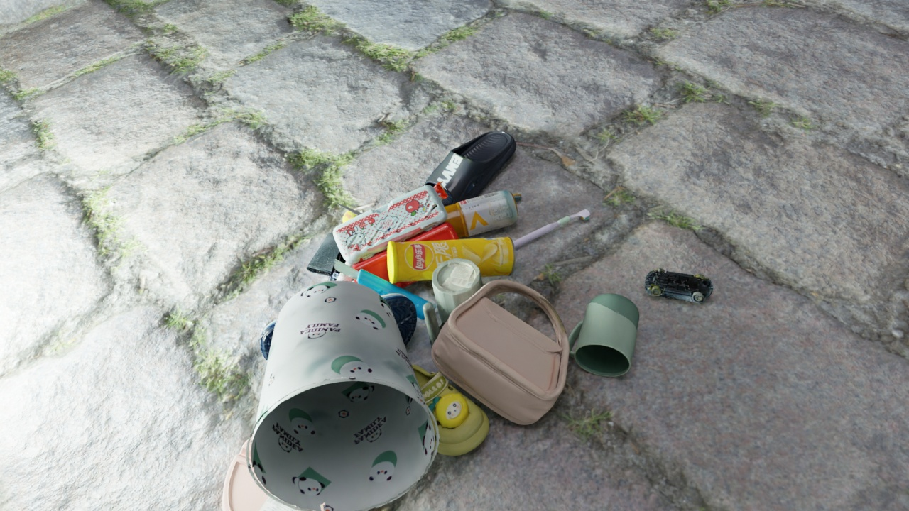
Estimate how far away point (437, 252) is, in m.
1.08
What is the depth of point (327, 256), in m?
1.22
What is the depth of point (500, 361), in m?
0.94
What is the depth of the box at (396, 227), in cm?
115.5
